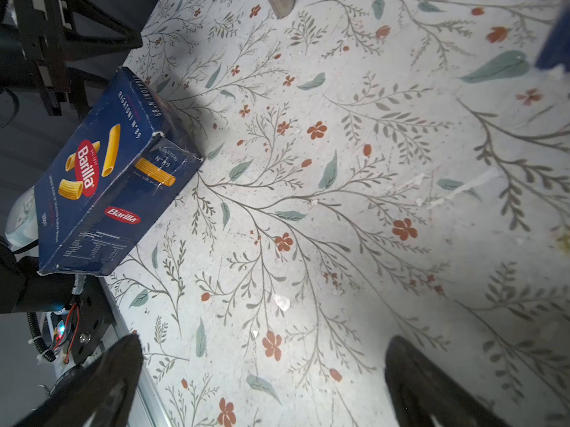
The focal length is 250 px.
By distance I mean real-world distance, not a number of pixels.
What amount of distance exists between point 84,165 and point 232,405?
268 millimetres

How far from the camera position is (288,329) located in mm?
188

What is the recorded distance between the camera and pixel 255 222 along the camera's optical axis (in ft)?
0.741

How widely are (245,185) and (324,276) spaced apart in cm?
11.1

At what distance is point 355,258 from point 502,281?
3.04 inches

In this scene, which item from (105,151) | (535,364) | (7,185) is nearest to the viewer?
(535,364)

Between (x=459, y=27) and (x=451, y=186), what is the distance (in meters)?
0.115

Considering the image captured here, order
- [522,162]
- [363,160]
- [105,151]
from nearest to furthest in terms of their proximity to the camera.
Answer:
[522,162] → [363,160] → [105,151]

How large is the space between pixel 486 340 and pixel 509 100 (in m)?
0.135

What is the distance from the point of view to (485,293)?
0.484 ft

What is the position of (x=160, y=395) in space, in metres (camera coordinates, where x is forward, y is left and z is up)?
(0.223, 0.116, -0.157)

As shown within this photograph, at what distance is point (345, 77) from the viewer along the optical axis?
0.222m

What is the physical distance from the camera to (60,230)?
0.243 metres

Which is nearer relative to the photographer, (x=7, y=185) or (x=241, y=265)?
(x=241, y=265)

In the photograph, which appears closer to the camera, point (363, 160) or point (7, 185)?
point (363, 160)

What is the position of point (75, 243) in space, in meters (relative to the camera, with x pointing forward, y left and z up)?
(0.242, 0.219, -0.029)

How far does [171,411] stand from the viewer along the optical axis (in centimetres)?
21.4

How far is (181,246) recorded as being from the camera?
0.259m

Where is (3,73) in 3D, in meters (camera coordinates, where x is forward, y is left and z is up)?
(0.202, 0.255, 0.118)

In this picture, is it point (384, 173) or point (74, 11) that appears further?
point (74, 11)

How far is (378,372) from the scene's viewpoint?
0.158 m

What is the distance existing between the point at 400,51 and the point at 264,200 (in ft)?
0.517

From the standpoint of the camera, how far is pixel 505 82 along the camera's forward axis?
0.169 metres
